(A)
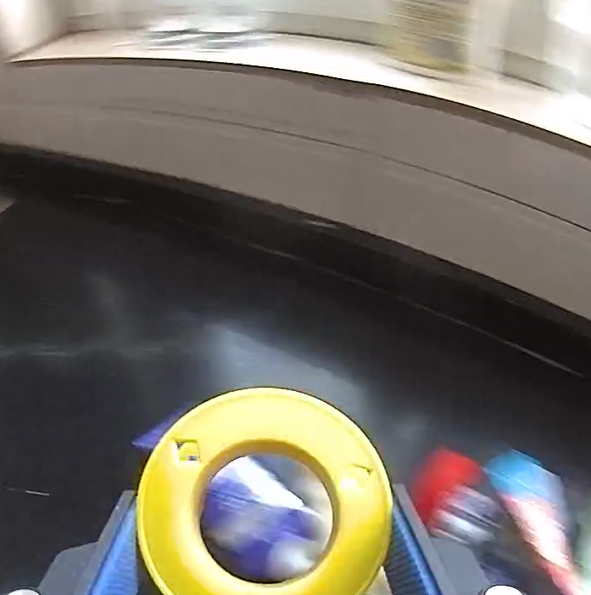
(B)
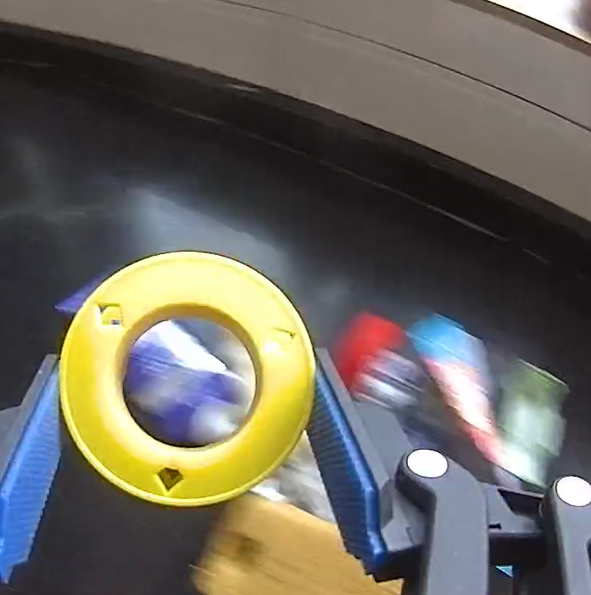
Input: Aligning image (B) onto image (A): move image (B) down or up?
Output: down
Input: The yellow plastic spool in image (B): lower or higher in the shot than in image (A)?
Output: higher
